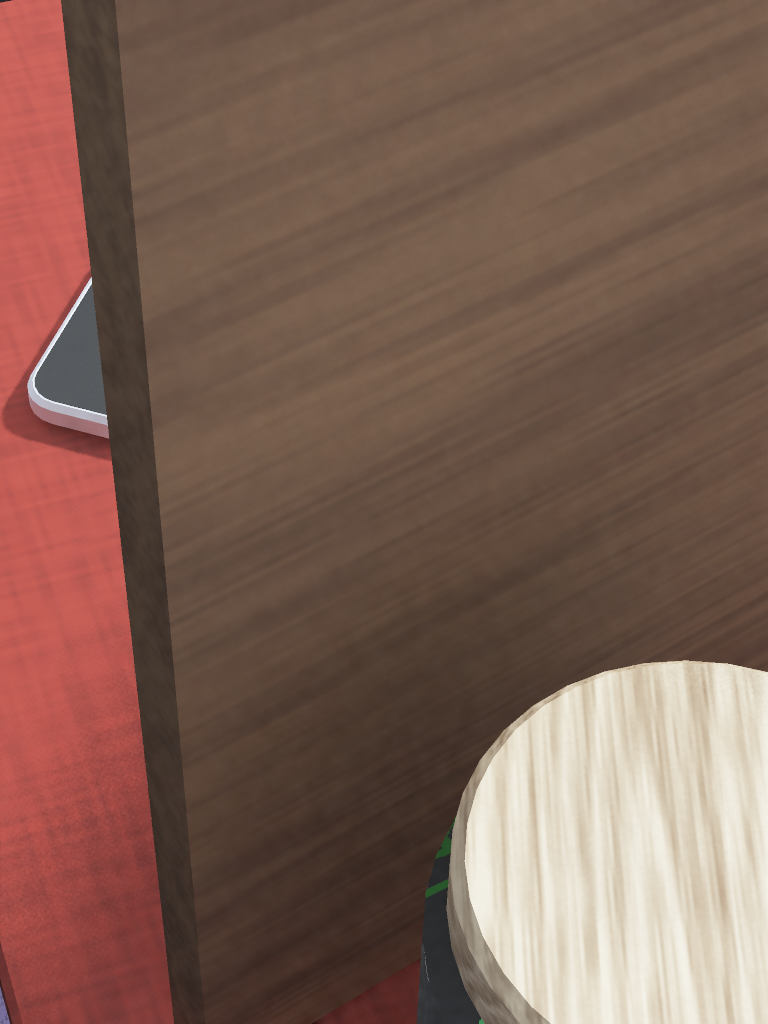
<question>What's the range from the camera to the surface at (165,269) in mm?</question>
<answer>Roughly 270 millimeters.</answer>
<question>How far back from the lens is the surface at (229,853) in mm?</question>
<answer>Roughly 377 millimeters.</answer>
<question>how far behind the surface at (376,213), depth-wise, is the surface at (81,380) in mm?</question>
<answer>Roughly 271 millimeters.</answer>
<question>In this picture, how far from the camera is the surface at (722,534) in mm?</question>
<answer>Roughly 409 millimeters.</answer>
<question>From this vantage point, how far off is the surface at (710,564) in mm?</question>
<answer>Roughly 414 millimeters.</answer>
<question>Tell me the distance from the camera to the surface at (385,957). Measure in mm.</question>
<answer>Roughly 444 millimeters.</answer>
